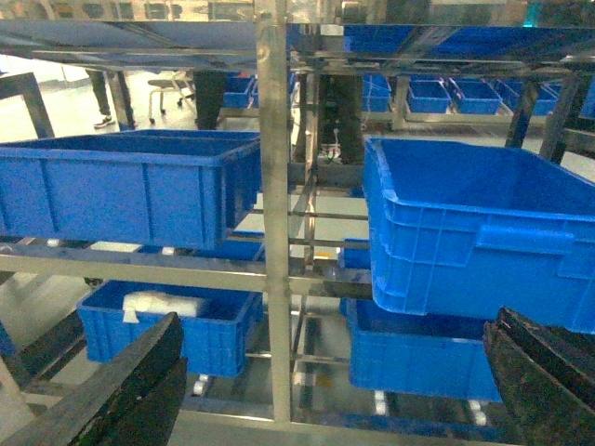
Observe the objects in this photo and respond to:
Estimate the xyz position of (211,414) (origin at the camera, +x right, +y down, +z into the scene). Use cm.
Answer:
(-21.6, 41.9, 85.9)

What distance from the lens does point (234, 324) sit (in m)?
0.890

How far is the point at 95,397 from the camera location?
6.9cm

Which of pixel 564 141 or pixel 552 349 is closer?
pixel 552 349

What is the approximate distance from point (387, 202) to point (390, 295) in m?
0.126

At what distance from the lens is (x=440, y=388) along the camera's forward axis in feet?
2.910

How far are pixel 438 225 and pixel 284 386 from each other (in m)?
0.508

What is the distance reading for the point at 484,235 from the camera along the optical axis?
434mm

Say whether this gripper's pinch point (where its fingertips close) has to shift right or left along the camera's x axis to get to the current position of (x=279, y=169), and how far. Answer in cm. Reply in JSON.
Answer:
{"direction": "left", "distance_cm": 4.6}

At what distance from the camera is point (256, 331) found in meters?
1.191

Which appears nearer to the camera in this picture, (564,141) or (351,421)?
(351,421)

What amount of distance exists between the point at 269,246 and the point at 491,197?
0.552 m

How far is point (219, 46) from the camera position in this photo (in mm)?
681

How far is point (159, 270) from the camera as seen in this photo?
65.1cm

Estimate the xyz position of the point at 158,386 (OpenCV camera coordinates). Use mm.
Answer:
(-33, 35, 85)

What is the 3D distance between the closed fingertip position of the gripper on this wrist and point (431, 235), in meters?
0.388

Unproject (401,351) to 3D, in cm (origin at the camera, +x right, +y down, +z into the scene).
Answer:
(21.6, 27.2, 85.5)

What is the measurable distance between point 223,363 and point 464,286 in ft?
2.140

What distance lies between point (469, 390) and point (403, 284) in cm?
55.6

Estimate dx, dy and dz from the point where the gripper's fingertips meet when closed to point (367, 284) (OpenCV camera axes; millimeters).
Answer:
(92, 63, 515)

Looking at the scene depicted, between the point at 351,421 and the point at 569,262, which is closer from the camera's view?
the point at 569,262

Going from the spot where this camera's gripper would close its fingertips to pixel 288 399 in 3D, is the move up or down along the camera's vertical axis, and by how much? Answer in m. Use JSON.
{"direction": "down", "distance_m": 0.333}

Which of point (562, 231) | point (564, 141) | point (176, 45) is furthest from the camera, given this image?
point (564, 141)

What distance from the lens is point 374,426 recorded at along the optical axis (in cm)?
83.6

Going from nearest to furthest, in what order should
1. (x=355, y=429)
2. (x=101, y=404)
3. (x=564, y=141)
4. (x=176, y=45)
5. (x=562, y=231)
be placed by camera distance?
(x=101, y=404) < (x=562, y=231) < (x=176, y=45) < (x=355, y=429) < (x=564, y=141)

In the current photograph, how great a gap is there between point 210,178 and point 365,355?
1.757 feet

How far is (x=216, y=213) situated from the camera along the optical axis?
26.20 inches
